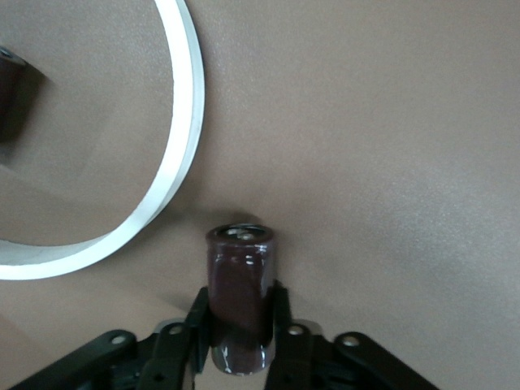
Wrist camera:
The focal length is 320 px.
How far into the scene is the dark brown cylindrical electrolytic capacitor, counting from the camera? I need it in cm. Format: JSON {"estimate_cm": 12.9}
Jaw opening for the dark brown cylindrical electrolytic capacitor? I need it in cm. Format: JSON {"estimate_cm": 2.7}
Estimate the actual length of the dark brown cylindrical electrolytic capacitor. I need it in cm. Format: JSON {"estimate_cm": 6.5}
